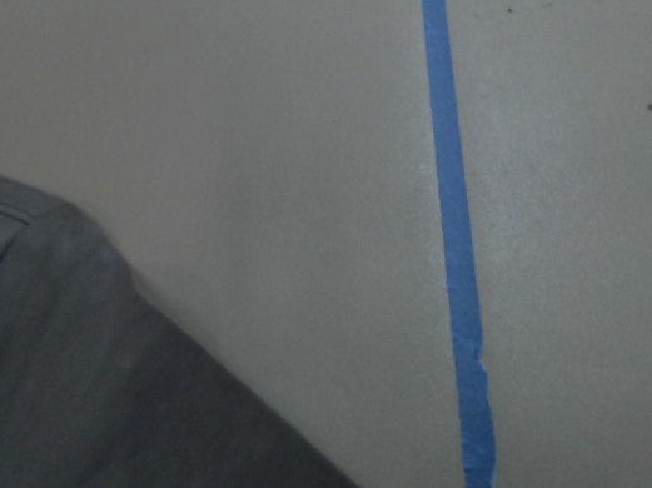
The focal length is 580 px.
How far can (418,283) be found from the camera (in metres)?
0.201

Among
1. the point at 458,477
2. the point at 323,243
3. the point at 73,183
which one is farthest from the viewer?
the point at 73,183

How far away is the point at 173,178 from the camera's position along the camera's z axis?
0.791ft

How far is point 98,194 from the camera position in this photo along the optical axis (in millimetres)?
245

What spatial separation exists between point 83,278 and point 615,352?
0.625 feet

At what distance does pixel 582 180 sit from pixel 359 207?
0.268ft

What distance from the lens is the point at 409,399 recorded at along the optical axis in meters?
0.184

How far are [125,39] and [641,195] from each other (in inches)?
9.32

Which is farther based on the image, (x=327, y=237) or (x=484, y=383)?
(x=327, y=237)

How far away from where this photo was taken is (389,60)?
0.813 ft

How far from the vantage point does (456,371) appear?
0.185 meters

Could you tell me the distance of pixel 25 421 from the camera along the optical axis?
0.670ft

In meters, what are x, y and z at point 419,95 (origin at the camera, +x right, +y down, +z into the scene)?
(0.038, -0.061, 0.237)

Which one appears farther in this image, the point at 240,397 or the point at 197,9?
the point at 197,9

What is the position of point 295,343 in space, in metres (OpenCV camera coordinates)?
(-0.010, 0.034, 0.200)

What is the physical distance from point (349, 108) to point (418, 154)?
37 mm

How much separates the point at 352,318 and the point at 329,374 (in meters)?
0.021

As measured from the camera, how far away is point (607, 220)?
0.198m

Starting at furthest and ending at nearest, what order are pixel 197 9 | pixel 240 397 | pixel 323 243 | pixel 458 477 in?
pixel 197 9, pixel 323 243, pixel 240 397, pixel 458 477

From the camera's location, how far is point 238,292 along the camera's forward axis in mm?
213

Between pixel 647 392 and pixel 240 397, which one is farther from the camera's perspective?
pixel 240 397

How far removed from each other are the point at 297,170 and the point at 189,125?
5.6 cm

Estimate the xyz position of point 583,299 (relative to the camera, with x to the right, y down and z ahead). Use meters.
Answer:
(0.085, 0.018, 0.188)
